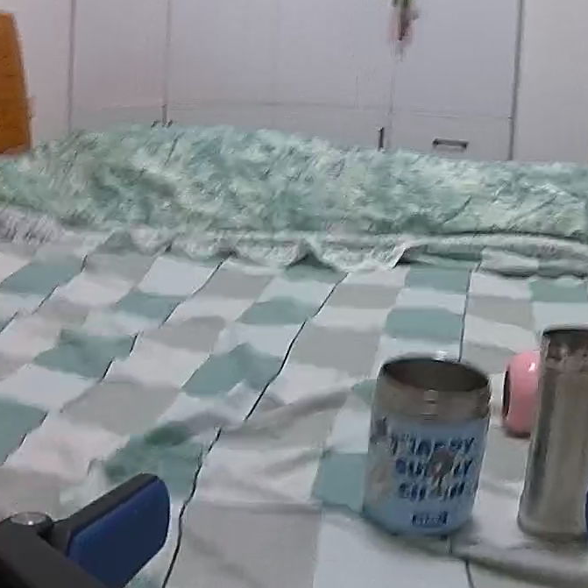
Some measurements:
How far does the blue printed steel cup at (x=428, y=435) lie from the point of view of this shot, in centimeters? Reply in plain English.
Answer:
The blue printed steel cup at (x=428, y=435) sits 40.6 centimeters from the camera.
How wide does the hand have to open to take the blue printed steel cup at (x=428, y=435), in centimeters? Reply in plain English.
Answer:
Edge to edge, the blue printed steel cup at (x=428, y=435) spans 7.5 centimeters.
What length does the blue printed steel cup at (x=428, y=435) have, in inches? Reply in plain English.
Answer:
The estimate for the length of the blue printed steel cup at (x=428, y=435) is 4.9 inches.
